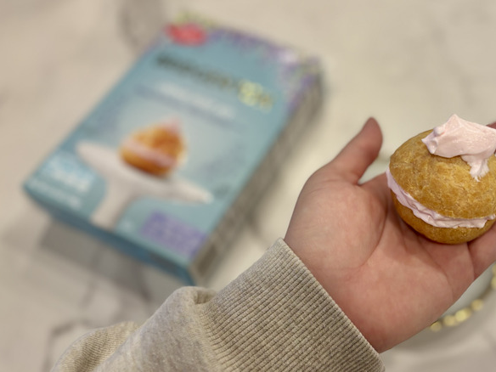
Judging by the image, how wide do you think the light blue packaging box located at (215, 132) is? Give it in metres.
It measures about 0.133 metres.
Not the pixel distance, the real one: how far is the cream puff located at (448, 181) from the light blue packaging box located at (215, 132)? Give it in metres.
roughly 0.209 metres
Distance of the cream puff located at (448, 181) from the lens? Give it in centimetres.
35.7 centimetres from the camera.
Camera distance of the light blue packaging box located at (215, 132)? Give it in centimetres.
That's 50.3 centimetres.
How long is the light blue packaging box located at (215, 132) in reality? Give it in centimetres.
Roughly 21.1 centimetres at its longest.
